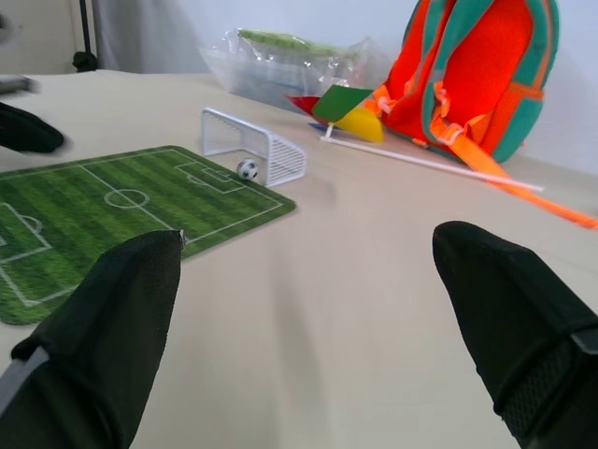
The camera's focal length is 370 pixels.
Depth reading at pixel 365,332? 19.7 cm.
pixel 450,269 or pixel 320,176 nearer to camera Pixel 450,269.
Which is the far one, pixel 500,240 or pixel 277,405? Pixel 277,405.
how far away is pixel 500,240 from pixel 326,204 26.8 cm.
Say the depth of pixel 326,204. 34.4 cm.
